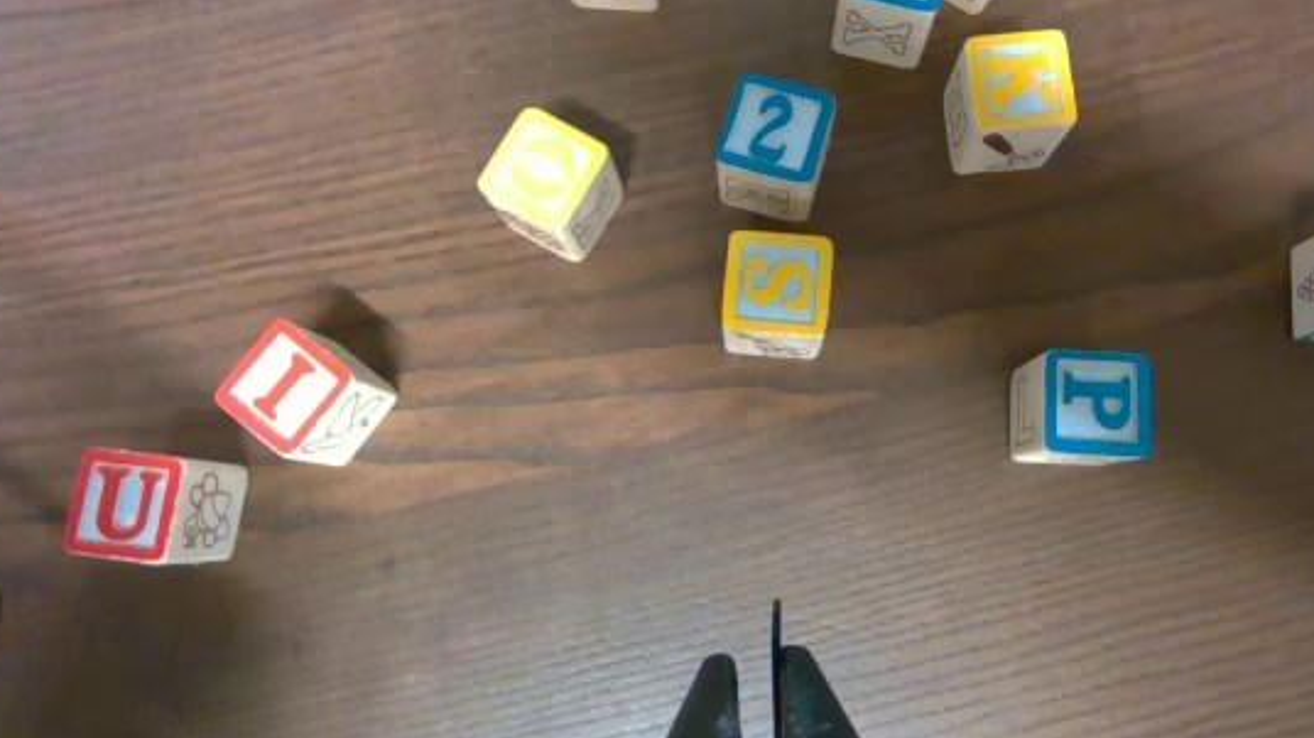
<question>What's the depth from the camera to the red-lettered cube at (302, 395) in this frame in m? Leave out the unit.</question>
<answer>0.223</answer>
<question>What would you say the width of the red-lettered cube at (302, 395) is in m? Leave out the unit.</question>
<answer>0.041</answer>
